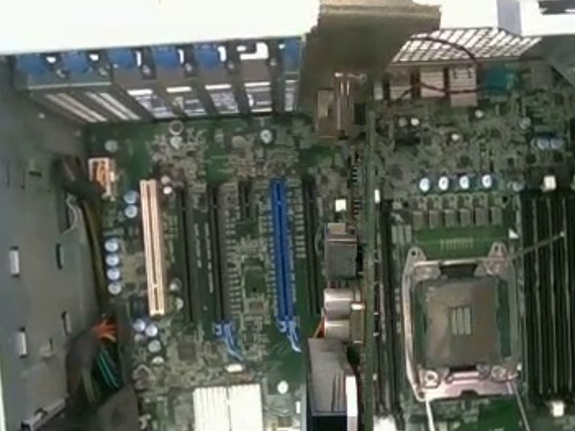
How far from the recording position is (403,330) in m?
0.421

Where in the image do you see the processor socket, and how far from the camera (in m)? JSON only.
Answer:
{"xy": [464, 320], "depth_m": 0.420}

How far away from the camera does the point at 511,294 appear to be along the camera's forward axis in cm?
42.1

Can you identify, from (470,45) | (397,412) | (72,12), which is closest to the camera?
(72,12)

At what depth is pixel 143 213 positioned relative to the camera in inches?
16.33

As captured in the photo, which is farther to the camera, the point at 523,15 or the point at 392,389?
the point at 392,389

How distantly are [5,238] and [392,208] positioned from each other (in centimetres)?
23.5

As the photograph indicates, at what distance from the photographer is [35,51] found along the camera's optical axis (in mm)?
278

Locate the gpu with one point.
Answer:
[351, 361]

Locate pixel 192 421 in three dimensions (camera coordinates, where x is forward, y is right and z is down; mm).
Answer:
(418, -63, 136)

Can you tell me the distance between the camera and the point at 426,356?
41.9 cm

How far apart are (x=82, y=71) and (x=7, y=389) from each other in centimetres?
14.9

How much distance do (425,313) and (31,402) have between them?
244 millimetres

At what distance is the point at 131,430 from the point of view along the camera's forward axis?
1.245 feet

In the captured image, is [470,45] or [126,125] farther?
[126,125]

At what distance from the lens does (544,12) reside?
29.6 centimetres

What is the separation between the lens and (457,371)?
16.44 inches

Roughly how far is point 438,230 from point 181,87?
19.0 cm

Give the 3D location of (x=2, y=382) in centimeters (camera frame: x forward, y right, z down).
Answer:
(27.7, -12.4, 7.3)

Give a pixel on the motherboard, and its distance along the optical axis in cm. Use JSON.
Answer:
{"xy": [243, 410], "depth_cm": 41.6}
